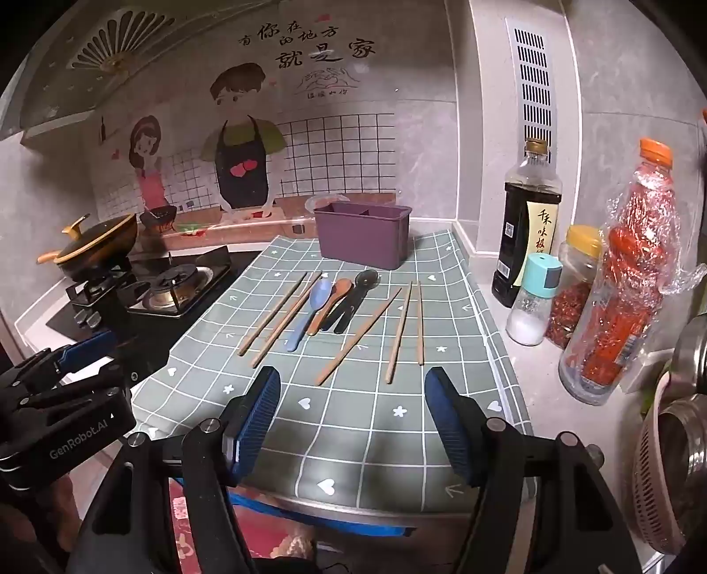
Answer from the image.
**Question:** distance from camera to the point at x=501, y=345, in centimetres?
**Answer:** Approximately 30.4cm.

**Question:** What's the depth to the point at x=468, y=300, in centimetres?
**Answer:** Approximately 40.3cm.

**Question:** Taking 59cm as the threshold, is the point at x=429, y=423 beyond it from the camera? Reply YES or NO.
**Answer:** NO.

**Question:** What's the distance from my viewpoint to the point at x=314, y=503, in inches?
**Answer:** Approximately 6.7in.

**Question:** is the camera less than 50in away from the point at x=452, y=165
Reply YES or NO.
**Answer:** YES.

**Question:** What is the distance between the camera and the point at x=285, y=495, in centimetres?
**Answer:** Approximately 17.5cm.

